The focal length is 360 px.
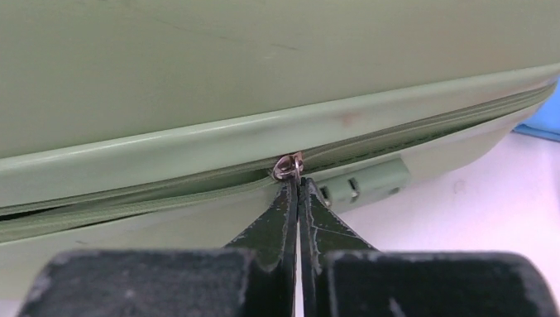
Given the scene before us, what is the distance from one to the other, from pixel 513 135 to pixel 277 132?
32.9 centimetres

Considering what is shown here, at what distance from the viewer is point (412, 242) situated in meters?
0.264

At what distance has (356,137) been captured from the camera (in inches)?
5.70

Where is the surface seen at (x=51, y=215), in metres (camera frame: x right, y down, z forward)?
(-0.075, 0.019, 0.123)

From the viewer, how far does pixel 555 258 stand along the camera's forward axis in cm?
27.0

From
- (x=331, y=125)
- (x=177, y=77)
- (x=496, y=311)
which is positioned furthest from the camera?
(x=331, y=125)

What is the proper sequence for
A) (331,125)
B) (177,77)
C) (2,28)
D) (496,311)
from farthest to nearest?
(331,125)
(177,77)
(2,28)
(496,311)

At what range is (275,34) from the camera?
110 mm

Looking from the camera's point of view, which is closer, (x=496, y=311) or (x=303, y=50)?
(x=496, y=311)

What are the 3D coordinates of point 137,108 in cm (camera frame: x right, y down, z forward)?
(-4.4, -1.6, 11.4)

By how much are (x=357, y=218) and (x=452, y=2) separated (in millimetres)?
184

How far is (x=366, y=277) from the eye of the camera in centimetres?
3.2

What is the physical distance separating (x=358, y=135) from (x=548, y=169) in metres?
0.297

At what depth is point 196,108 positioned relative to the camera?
12.1 centimetres

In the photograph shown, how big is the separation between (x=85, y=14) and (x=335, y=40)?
0.233ft

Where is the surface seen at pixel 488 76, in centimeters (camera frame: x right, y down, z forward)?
(9.1, -3.6, 14.9)

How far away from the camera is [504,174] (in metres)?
0.318

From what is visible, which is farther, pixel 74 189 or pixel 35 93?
pixel 74 189

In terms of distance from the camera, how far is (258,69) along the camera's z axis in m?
0.117

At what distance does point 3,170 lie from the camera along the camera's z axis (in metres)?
0.106

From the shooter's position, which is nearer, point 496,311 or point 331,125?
point 496,311

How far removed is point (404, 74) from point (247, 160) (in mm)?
68

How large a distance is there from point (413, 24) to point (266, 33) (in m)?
0.050
